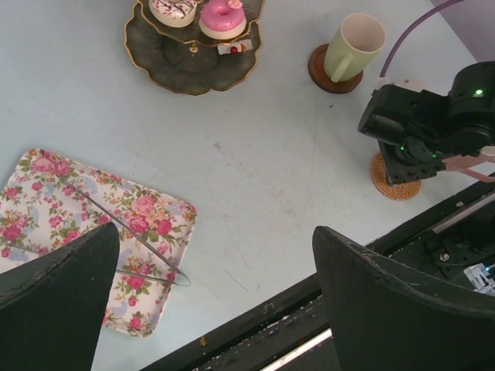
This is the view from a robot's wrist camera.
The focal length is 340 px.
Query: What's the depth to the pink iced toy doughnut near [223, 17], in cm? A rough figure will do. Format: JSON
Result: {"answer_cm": 49}
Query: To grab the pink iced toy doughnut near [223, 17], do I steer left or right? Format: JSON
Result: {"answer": "right"}
